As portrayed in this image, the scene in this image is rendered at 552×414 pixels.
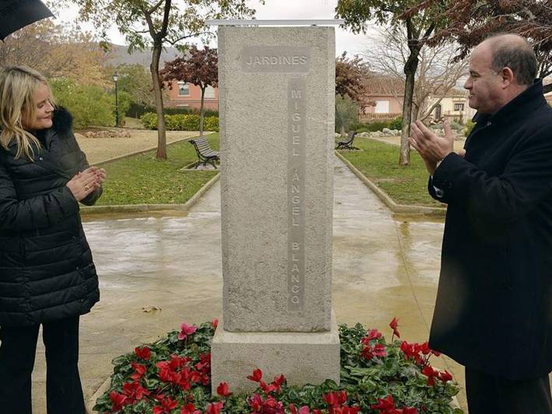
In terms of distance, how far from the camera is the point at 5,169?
271 cm

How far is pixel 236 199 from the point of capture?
3005mm

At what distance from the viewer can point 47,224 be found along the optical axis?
2.73m

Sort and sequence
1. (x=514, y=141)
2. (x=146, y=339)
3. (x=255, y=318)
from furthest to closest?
(x=146, y=339)
(x=255, y=318)
(x=514, y=141)

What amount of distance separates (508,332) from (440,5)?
14546mm

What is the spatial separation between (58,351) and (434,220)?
7.79 metres

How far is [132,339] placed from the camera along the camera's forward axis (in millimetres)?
4586

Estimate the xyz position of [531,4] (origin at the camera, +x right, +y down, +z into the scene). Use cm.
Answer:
(526, -417, 1213)

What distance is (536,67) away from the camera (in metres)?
2.39

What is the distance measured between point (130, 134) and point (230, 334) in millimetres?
33603

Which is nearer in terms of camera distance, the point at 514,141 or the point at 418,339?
the point at 514,141

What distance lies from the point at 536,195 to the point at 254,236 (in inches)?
55.0

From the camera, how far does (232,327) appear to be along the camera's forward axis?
3197 mm

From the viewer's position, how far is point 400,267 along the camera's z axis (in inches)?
267

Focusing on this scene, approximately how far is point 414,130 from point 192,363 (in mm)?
1974

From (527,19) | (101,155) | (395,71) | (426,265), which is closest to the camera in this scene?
(426,265)

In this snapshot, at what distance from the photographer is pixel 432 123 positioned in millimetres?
45321

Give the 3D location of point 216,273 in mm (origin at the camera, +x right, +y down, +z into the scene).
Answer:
(-656, 733, 6541)

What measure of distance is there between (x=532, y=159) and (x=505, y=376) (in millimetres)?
879

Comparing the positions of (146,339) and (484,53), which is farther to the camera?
(146,339)

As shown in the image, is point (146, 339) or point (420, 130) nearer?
point (420, 130)

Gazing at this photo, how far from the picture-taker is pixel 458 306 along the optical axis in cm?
255

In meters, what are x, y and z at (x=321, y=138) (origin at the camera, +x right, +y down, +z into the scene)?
(0.23, -0.34, 2.93)
